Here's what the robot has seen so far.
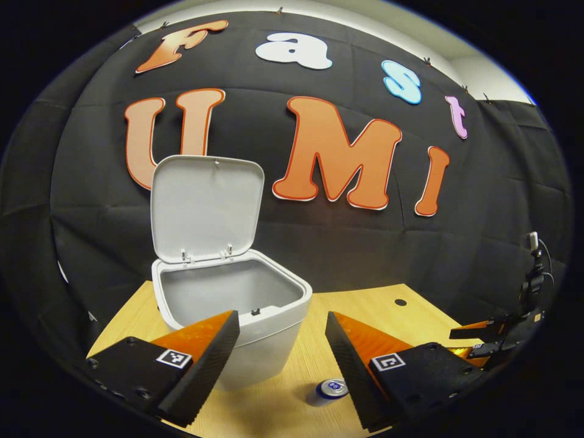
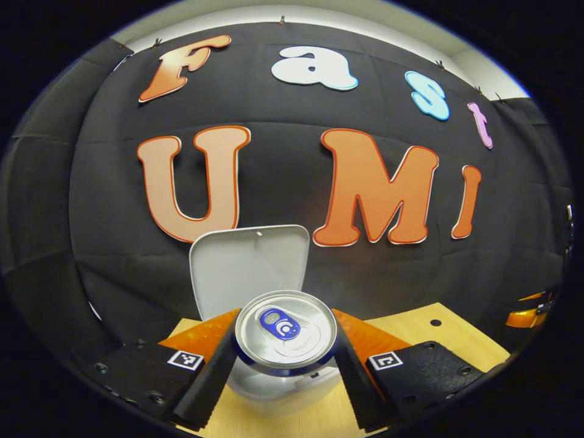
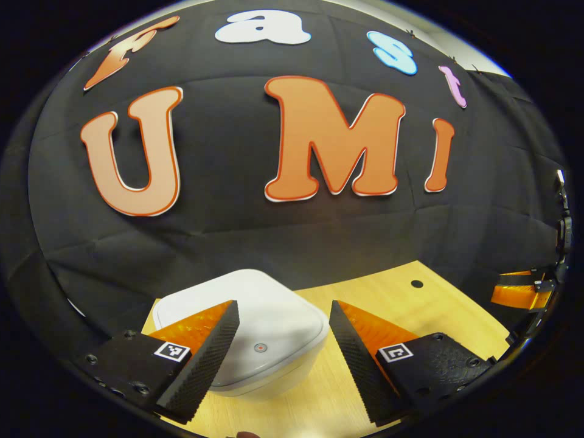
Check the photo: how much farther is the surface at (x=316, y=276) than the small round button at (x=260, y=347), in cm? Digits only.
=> 42
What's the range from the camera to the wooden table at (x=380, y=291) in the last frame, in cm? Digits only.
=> 62
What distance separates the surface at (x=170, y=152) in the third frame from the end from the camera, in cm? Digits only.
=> 39
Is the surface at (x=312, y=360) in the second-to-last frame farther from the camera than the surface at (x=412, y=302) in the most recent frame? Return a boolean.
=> false
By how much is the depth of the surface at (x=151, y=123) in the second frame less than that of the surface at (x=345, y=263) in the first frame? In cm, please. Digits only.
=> 29
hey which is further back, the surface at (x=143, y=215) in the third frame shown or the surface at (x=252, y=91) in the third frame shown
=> surface at (x=143, y=215) in the third frame shown
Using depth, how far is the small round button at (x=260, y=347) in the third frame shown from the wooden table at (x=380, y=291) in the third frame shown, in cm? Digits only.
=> 59
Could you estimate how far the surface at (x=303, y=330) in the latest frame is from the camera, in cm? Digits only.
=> 21
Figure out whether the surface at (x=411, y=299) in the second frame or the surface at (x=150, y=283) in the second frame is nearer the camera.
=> surface at (x=150, y=283) in the second frame
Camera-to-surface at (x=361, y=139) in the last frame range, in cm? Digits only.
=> 39
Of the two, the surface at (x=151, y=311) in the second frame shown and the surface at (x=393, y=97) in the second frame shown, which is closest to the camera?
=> surface at (x=393, y=97) in the second frame shown
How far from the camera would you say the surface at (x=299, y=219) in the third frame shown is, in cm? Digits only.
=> 46
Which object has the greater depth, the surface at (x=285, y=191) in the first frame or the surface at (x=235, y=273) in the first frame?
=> surface at (x=285, y=191) in the first frame
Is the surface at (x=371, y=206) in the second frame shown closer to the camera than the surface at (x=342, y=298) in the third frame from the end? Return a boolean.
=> true
